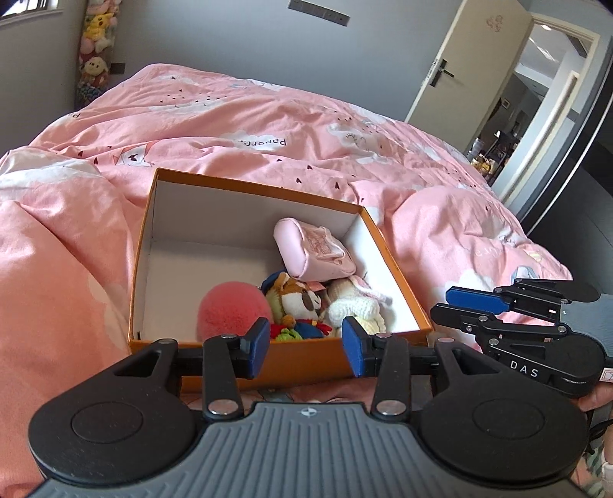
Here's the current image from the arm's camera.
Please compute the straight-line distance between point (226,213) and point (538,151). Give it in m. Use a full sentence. The straight-line distance between point (226,213) and point (538,151) is 3.476 m.
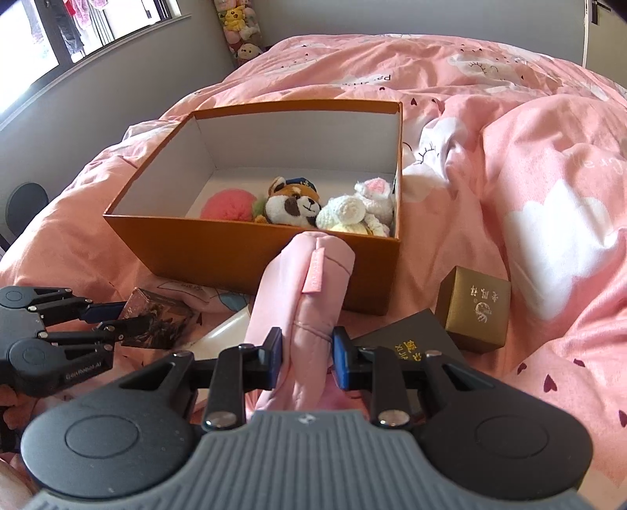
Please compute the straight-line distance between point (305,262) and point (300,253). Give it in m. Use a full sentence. The straight-line distance between point (305,262) and point (300,253) is 0.006 m.
